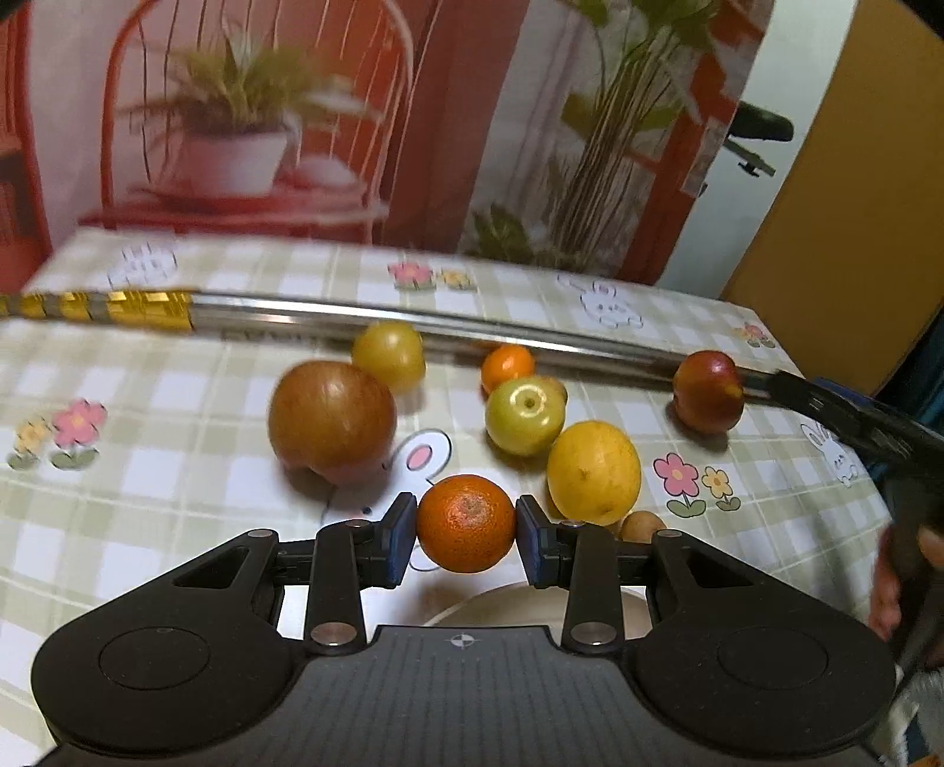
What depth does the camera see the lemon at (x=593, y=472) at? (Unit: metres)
It's roughly 0.215 m from the lens.
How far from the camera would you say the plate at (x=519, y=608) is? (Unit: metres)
0.182 m, roughly.
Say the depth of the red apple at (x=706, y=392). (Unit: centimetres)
29.3 cm.
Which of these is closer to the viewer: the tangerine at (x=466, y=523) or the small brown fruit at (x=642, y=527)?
That would be the tangerine.
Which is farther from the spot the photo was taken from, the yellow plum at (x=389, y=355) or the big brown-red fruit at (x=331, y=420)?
The yellow plum is further.
